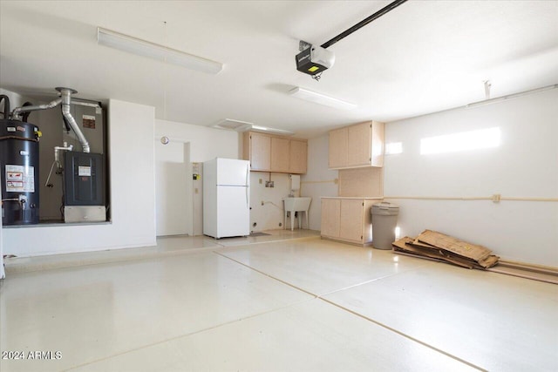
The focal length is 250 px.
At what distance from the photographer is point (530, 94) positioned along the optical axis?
3.67m

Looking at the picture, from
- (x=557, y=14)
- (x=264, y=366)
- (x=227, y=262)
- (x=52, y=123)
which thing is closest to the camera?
(x=264, y=366)

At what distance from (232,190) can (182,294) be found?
10.4 feet

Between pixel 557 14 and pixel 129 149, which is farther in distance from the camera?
pixel 129 149

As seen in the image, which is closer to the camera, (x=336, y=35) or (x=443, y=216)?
(x=336, y=35)

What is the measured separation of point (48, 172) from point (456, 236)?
283 inches

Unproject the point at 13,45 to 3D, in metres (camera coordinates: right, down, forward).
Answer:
(-2.78, -1.47, 2.66)

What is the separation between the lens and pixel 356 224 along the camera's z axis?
5.25m

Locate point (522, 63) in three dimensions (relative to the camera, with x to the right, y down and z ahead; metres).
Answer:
(2.81, -1.42, 2.93)

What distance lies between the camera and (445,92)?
3.81 meters

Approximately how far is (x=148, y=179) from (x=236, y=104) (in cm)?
209

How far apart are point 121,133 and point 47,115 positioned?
143cm

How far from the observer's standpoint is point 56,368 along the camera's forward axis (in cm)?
151

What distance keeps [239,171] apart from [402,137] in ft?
11.6

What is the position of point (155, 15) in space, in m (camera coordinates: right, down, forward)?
(-1.08, -1.50, 2.23)

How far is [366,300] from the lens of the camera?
2.52 m

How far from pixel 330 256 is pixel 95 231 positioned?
3.91 metres

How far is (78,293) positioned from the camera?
2629 mm

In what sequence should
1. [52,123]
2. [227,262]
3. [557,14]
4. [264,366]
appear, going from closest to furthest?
[264,366] → [557,14] → [227,262] → [52,123]

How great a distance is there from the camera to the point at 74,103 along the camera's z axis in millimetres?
4211

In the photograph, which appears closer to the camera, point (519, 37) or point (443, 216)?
point (519, 37)

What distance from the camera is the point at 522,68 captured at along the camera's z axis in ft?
9.99

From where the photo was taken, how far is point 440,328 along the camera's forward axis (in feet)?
6.61
